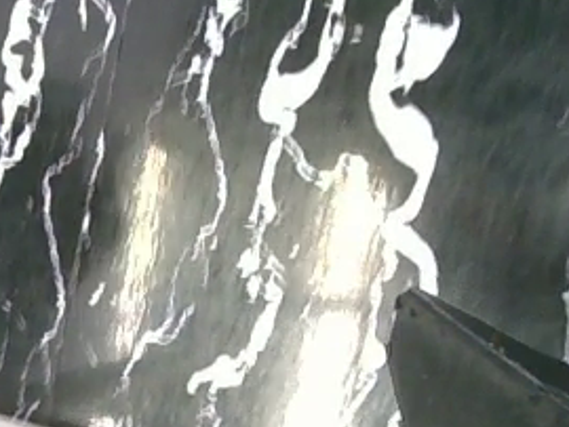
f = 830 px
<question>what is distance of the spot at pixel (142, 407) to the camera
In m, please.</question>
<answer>about 0.311 m</answer>
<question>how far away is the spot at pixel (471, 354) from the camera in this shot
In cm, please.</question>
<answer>about 11.5 cm</answer>
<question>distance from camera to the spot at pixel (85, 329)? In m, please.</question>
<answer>about 0.324 m</answer>
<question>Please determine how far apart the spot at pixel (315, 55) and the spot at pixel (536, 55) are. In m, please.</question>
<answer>about 0.070 m</answer>
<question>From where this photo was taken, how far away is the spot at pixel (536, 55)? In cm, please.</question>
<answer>about 25.2 cm</answer>
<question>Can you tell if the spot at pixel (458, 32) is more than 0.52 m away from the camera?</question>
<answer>no</answer>
